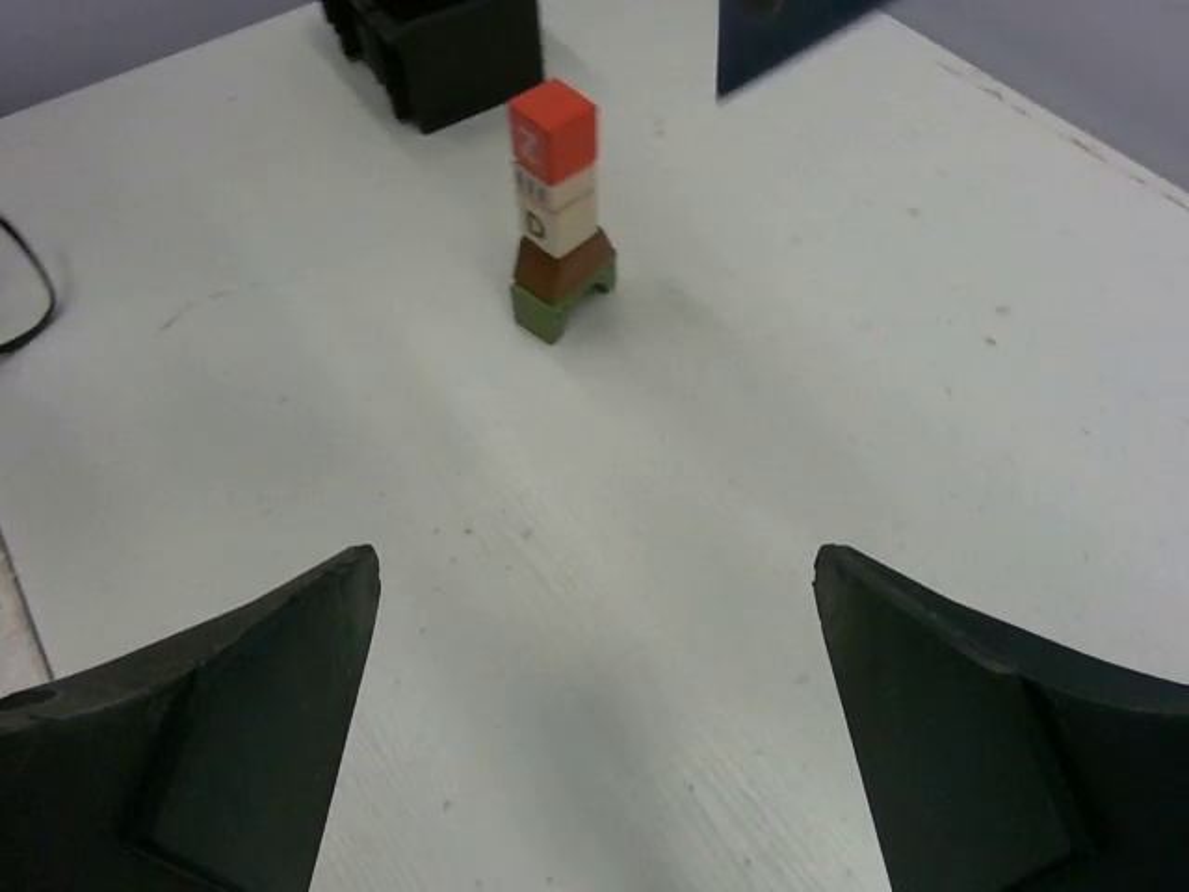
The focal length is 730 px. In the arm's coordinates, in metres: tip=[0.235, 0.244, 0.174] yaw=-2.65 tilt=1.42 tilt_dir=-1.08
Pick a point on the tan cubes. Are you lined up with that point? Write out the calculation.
Tan cubes: pixel (561, 207)
Spot straight below the gripper: (604, 728)
Error right in the picture: about -0.021 m
Error up in the picture: about 0.224 m
Picture right, in the arm's axes = (cos(yaw), sin(yaw)) = (cos(-2.65), sin(-2.65)) = (-0.882, -0.472)
Picture up, in the arm's axes = (-sin(yaw), cos(yaw)) = (0.472, -0.882)
Move = error right * picture right + error up * picture up = -0.021 * (-0.882, -0.472) + 0.224 * (0.472, -0.882) = (0.124, -0.188) m
New position = tip + move = (0.235, 0.244) + (0.124, -0.188) = (0.359, 0.056) m
Distance to move = sqrt(0.124^2 + (-0.188)^2) = 0.225 m
Lined up (within 0.02 m)? 0.225 >= 0.02, so no
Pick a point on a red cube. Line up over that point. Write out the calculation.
Red cube: pixel (552, 131)
Spot straight below the gripper: (604, 728)
Error right in the picture: about -0.023 m
Error up in the picture: about 0.224 m
Picture right, in the arm's axes = (cos(yaw), sin(yaw)) = (cos(-2.65), sin(-2.65)) = (-0.882, -0.472)
Picture up, in the arm's axes = (-sin(yaw), cos(yaw)) = (0.472, -0.882)
Move = error right * picture right + error up * picture up = -0.023 * (-0.882, -0.472) + 0.224 * (0.472, -0.882) = (0.126, -0.187) m
New position = tip + move = (0.235, 0.244) + (0.126, -0.187) = (0.361, 0.057) m
Distance to move = sqrt(0.126^2 + (-0.187)^2) = 0.225 m
Lined up to begin with (within 0.02 m)? 0.225 >= 0.02, so no
